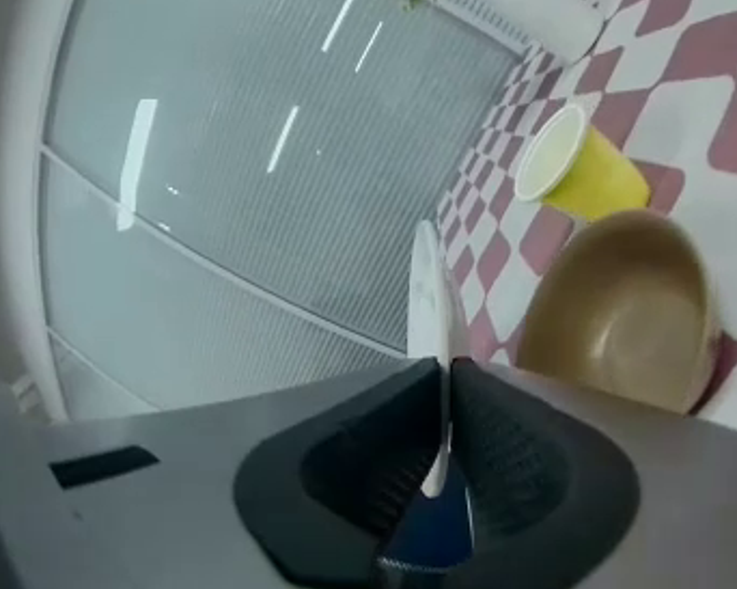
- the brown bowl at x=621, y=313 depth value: 17cm
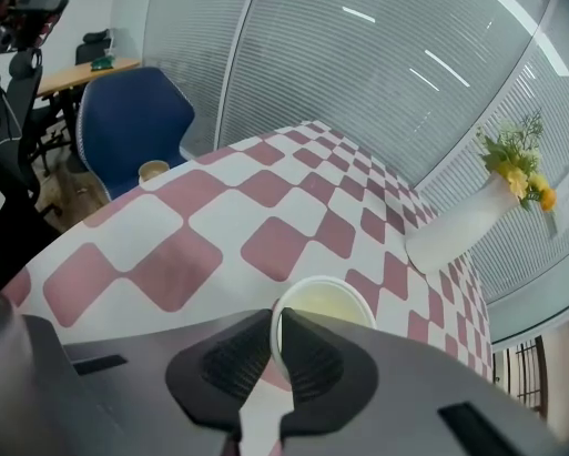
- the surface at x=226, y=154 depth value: 29cm
